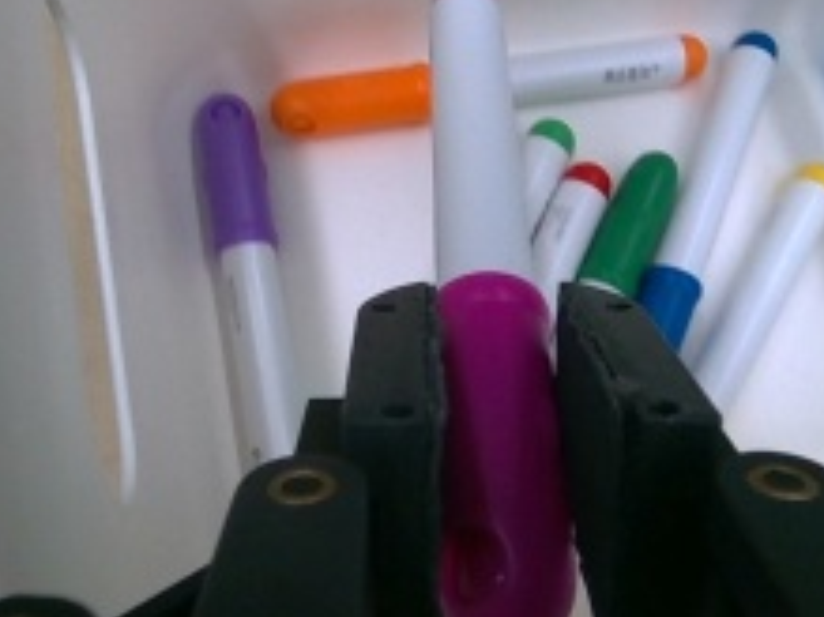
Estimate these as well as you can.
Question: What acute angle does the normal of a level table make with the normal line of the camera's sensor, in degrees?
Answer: approximately 15 degrees

